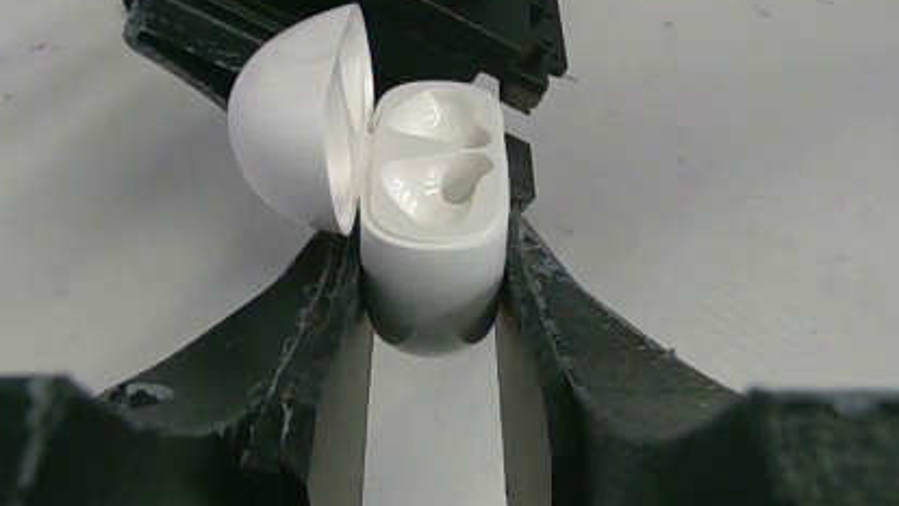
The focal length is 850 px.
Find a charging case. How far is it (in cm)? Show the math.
Location: (407, 170)
Edges: (279, 35), (498, 285)
Size in pixels = √((498 − 279)² + (285 − 35)²) = 332 px
Physical size ≈ 4.8 cm
Depth = focal length × physical size / size in pixels = 850 × 4.8 / 332 = 12.3 cm
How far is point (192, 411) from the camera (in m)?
0.068
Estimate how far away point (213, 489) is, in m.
0.049
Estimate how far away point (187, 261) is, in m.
0.292
